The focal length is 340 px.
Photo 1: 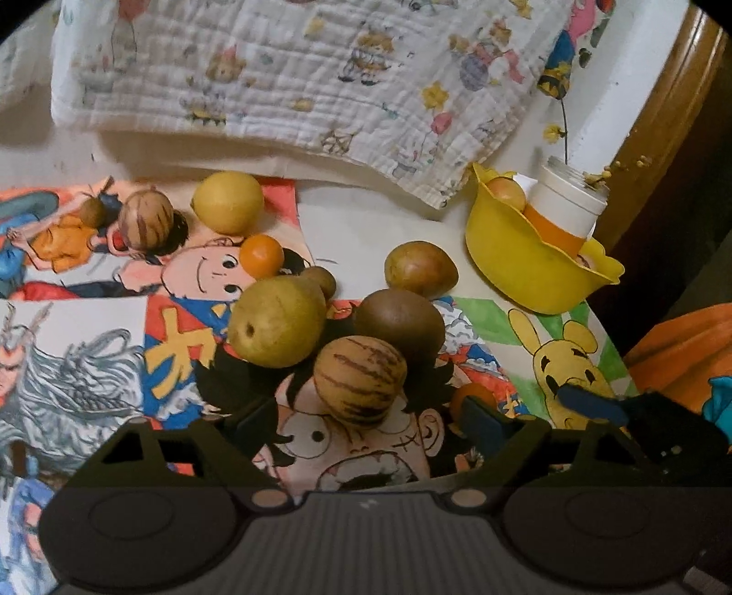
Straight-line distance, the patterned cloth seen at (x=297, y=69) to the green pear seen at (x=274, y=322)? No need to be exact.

21 cm

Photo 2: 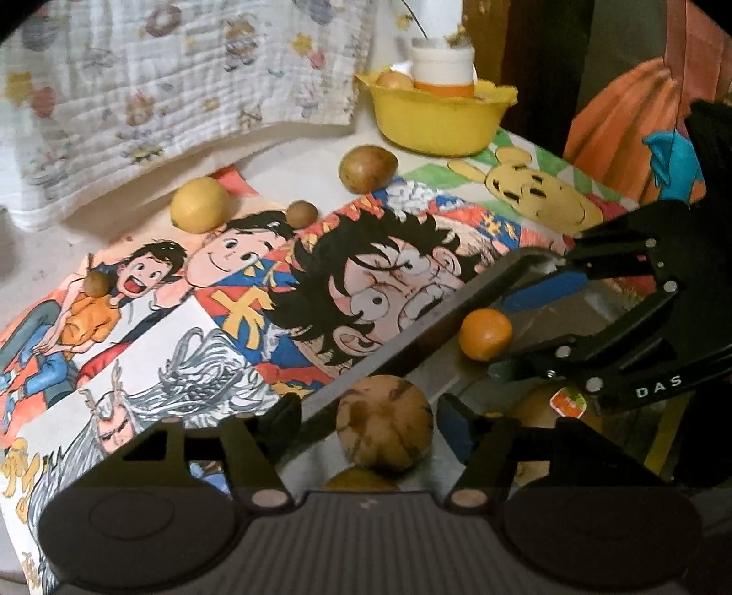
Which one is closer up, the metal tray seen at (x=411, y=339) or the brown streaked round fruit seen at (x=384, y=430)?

the brown streaked round fruit

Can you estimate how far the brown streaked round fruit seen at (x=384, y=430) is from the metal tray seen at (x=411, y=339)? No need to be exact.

8 cm

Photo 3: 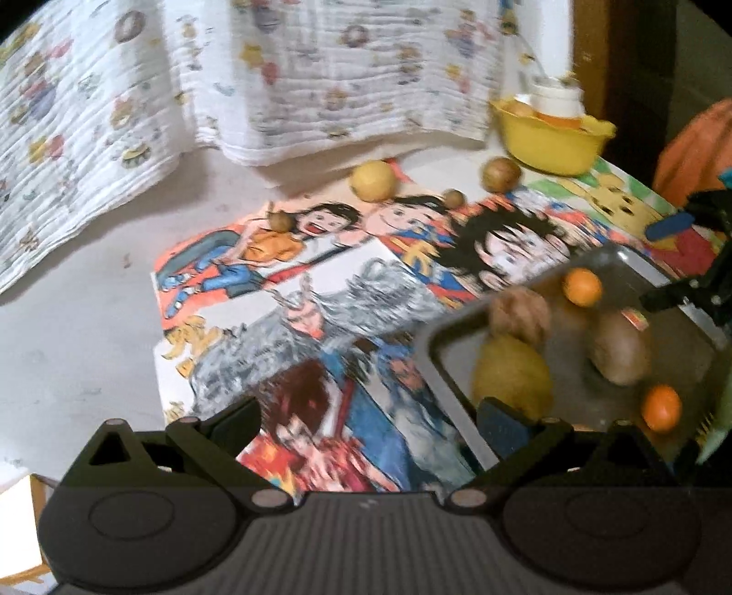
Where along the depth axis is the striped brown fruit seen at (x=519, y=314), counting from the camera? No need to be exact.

23 cm

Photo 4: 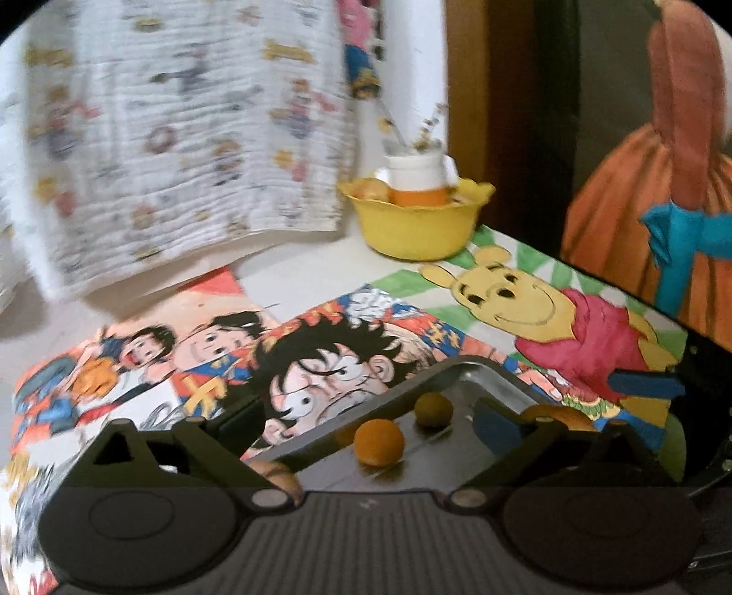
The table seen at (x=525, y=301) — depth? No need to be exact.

39 cm

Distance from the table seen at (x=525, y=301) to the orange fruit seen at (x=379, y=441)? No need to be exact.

28 cm

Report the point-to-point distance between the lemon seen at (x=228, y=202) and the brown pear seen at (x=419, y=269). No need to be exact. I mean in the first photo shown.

17 cm

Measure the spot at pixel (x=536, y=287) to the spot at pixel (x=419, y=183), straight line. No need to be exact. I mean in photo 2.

22 cm

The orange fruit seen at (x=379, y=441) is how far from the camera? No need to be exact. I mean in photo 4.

22 cm

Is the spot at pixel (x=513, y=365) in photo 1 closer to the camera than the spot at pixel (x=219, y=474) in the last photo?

no

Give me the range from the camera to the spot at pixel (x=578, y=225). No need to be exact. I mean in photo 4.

60 cm

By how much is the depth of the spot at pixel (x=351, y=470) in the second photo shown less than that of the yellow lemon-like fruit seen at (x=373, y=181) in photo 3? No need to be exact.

26 cm

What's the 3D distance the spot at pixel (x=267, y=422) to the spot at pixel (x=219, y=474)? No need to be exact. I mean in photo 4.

21 cm

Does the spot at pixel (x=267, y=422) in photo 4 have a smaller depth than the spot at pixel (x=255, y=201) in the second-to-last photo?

yes

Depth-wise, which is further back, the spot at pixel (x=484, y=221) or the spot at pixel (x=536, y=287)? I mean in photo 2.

the spot at pixel (x=484, y=221)

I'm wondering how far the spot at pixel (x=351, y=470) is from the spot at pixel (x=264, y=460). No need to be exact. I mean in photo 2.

8 cm

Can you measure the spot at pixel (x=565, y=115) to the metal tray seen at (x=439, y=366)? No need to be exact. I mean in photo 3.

46 cm

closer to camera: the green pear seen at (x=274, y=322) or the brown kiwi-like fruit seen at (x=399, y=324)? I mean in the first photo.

the green pear

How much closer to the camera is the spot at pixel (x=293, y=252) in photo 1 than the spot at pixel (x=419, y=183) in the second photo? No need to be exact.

6 cm

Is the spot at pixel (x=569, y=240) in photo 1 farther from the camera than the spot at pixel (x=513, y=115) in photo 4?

no

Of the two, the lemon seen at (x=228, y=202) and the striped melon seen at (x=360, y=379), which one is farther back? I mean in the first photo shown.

the lemon

